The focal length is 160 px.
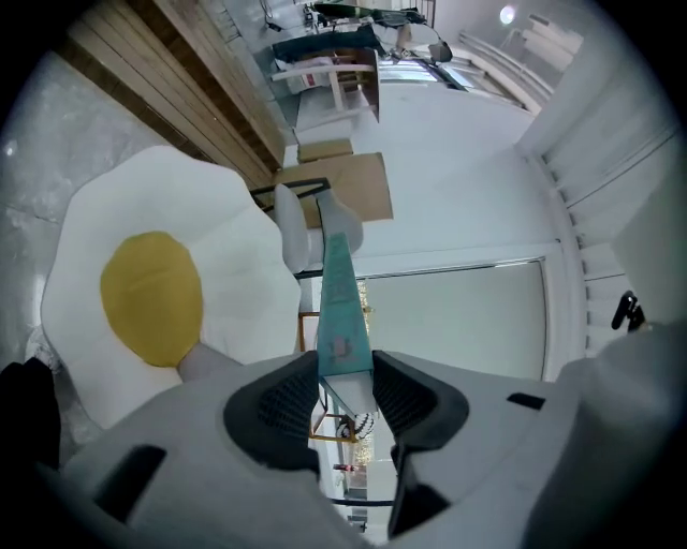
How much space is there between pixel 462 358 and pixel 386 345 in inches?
24.75

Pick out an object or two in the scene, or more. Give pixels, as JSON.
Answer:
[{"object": "book", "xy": [341, 321]}]

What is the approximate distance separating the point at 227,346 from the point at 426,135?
2.04 m

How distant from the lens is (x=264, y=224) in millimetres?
562

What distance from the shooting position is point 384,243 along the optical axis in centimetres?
105.2

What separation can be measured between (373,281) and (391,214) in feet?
1.66

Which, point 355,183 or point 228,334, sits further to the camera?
point 355,183

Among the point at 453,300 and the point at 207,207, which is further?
the point at 453,300

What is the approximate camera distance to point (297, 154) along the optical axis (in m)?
1.17

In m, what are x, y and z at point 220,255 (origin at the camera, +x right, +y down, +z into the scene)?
(-0.438, -0.067, 0.502)

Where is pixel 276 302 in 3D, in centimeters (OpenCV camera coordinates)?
(-26.1, 11.4, 61.1)

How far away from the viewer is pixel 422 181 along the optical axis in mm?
1068

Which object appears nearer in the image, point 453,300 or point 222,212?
point 222,212

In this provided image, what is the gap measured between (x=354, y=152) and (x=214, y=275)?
1.37 m

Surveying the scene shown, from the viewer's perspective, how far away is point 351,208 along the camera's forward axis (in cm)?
109.6

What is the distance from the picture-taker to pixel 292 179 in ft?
3.79

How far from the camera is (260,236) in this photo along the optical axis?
1.833 ft

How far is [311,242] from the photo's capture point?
1.14 metres
